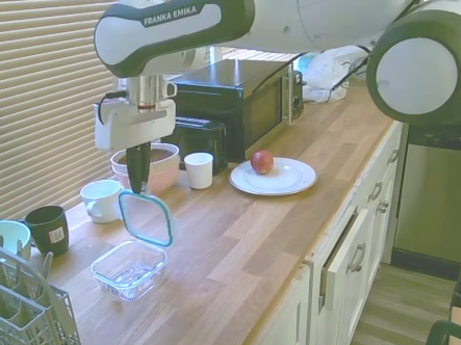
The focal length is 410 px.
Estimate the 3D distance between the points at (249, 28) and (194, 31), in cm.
6.9
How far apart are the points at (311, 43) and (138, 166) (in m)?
0.41
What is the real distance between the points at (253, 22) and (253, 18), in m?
0.005
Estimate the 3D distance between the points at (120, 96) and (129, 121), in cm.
4.5
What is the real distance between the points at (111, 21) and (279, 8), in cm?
23.2
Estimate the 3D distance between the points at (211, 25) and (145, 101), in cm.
25.3
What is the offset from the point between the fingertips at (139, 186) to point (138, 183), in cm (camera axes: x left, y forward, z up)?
-0.1, -1.5, 0.6
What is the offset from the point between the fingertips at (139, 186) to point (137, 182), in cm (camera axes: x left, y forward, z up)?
0.1, -1.5, 0.8
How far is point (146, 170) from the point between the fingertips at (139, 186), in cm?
3.4
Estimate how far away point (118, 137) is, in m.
0.69
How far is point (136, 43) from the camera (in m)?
0.54
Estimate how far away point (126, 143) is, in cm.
71.0
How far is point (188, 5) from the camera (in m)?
0.49
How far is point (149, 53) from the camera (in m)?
0.54
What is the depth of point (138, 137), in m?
0.74
